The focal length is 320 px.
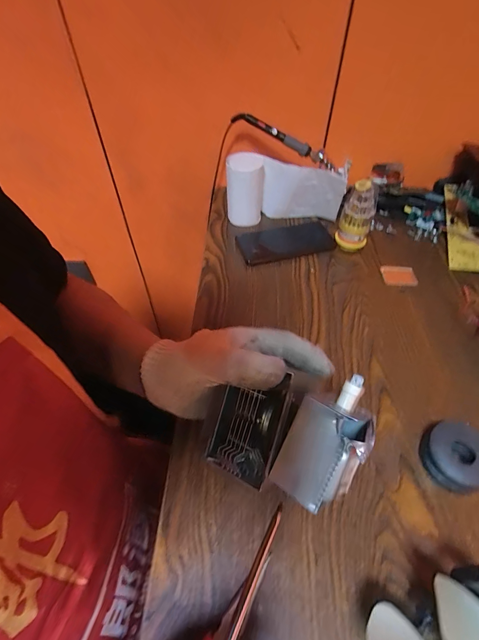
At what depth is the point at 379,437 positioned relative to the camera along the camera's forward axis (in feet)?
1.146

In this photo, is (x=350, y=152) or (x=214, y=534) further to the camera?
(x=350, y=152)

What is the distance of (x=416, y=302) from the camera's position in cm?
46.4

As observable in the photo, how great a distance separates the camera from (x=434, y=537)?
0.959ft

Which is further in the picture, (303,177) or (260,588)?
(303,177)

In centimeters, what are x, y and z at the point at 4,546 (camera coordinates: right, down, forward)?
(-13.5, 13.0, 18.6)

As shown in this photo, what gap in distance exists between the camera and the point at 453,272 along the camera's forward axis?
504 millimetres

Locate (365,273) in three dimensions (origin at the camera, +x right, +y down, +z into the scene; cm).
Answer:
(19.5, -7.2, 49.7)

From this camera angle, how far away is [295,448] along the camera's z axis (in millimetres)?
237

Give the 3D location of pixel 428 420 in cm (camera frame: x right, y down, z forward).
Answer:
(20.8, 11.0, 35.4)

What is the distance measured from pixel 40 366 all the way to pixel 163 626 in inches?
8.99

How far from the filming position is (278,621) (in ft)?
0.850

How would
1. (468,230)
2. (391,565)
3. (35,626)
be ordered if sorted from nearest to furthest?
(35,626) < (391,565) < (468,230)

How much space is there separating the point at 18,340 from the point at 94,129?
24.06 inches

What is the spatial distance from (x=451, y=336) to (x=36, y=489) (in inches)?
18.83

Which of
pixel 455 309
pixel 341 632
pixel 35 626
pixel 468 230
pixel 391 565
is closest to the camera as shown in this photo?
pixel 35 626

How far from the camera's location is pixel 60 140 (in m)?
0.648

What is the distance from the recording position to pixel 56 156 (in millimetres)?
668

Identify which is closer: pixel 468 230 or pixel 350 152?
pixel 468 230

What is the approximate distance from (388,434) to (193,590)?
9.41 inches

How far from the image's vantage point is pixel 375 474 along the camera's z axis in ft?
1.067

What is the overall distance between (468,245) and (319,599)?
0.514 meters

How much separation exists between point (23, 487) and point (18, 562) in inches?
1.57
